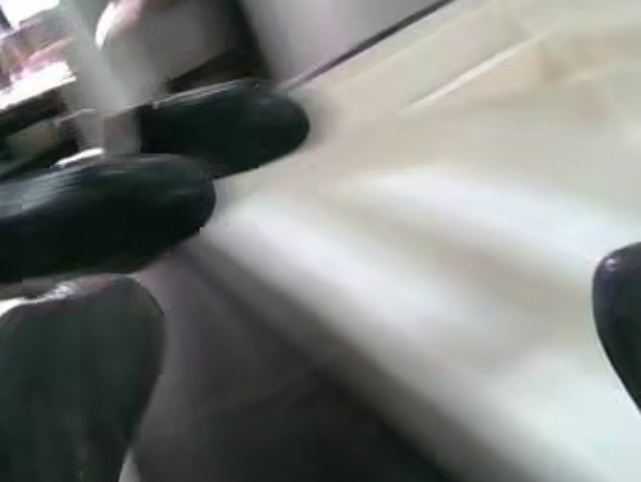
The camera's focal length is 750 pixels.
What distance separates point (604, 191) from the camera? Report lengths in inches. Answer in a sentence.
It's 12.0 inches away.
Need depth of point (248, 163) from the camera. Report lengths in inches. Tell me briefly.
9.6 inches.
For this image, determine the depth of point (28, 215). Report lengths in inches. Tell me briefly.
6.8 inches, roughly.
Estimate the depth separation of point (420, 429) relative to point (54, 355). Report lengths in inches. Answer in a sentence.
I'd say 6.0 inches.
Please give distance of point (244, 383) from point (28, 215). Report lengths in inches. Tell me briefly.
About 5.2 inches apart.
